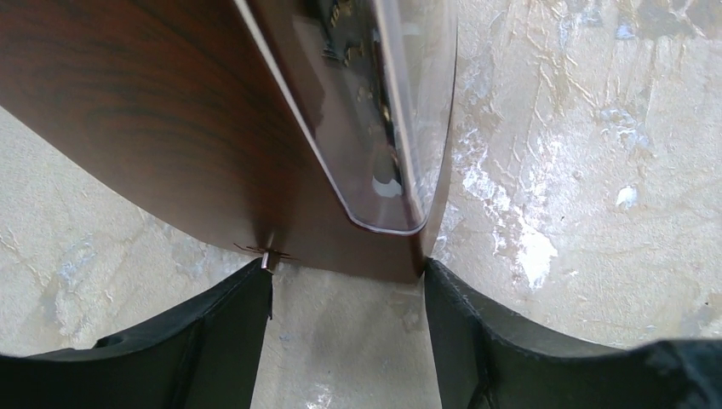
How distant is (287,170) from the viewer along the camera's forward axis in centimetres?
7.8

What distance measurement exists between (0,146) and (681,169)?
0.32 meters

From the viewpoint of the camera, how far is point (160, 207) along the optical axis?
12.0cm

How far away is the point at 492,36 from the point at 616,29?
0.186ft

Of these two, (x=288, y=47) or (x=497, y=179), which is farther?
(x=497, y=179)

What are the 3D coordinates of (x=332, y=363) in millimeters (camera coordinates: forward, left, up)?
(159, 15, -68)

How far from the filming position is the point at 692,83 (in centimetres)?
16.2

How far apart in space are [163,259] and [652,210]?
0.22 meters

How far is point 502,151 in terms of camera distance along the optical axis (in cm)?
16.4

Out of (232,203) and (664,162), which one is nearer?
(232,203)

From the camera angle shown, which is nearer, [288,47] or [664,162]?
[288,47]

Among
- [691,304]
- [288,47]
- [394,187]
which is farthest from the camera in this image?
[691,304]

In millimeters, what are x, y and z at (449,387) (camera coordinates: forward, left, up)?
(107, -24, -53)

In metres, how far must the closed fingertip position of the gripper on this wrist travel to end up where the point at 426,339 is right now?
0.05

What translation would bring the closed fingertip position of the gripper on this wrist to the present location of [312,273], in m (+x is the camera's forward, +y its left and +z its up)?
(0.016, 0.017, -0.005)

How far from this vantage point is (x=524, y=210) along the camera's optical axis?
161mm

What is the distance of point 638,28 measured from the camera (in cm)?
16.7

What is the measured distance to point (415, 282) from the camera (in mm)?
157

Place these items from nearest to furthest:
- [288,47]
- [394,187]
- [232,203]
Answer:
[288,47] < [394,187] < [232,203]

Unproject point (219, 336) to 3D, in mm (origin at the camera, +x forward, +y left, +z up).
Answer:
(92, 37, -33)

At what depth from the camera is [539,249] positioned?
0.521 feet

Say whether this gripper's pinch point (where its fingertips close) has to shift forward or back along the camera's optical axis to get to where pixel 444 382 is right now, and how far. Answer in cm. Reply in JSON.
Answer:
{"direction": "back", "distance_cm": 3.5}

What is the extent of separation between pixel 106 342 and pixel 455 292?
0.275 ft

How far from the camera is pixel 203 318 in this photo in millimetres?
86

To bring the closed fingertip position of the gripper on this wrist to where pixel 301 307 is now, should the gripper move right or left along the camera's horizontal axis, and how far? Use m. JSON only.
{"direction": "left", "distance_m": 0.021}
